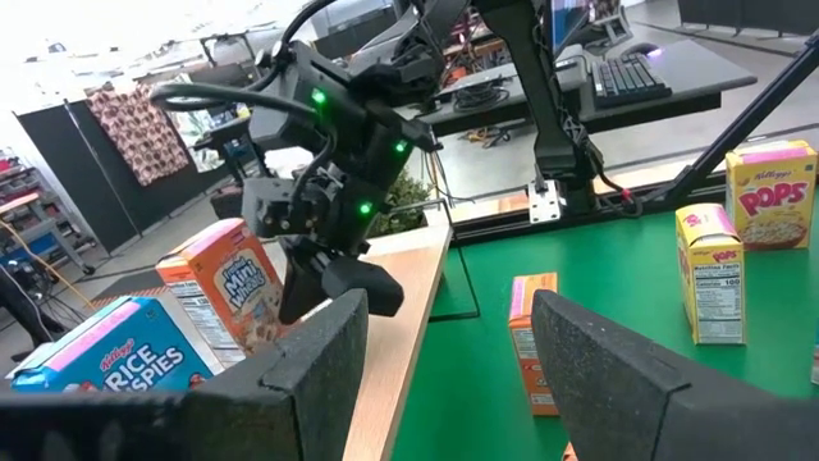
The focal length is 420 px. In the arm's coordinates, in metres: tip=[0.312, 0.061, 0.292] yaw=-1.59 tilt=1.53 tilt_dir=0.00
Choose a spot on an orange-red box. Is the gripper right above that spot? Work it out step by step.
Orange-red box: at (225, 288)
Going straight down, the gripper lands: below the picture
Offset right in the picture: about -0.200 m
Offset up in the picture: about 0.213 m
Picture right, in the arm's axes = (cos(yaw), sin(yaw)) = (cos(-1.59), sin(-1.59)) = (-0.019, -1.000)
Picture up, in the arm's axes = (-sin(yaw), cos(yaw)) = (1.000, -0.019)
Move = offset right * picture right + offset up * picture up = -0.200 * (-0.019, -1.000) + 0.213 * (1.000, -0.019) = (0.217, 0.196) m
Goal = tip + move = (0.312, 0.061) + (0.217, 0.196) = (0.529, 0.257) m
Length of the move = sqrt(0.217^2 + 0.196^2) = 0.292 m
Lined up (within 0.02 m)? 0.292 >= 0.02, so no
